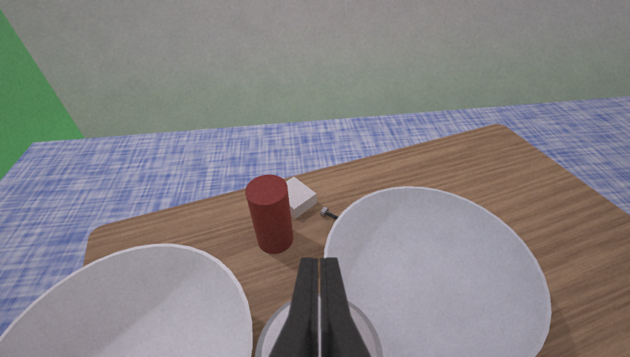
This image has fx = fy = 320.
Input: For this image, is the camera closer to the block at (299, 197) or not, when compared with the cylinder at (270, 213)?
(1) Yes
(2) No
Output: 2
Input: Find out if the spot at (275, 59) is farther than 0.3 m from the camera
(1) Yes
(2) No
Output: 1
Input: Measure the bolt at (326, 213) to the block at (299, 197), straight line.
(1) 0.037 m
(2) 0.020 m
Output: 1
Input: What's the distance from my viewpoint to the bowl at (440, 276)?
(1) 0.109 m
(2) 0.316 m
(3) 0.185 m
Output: 2
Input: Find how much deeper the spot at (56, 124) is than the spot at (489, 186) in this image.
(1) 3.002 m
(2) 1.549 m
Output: 2
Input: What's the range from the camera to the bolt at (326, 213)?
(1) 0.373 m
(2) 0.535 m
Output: 1
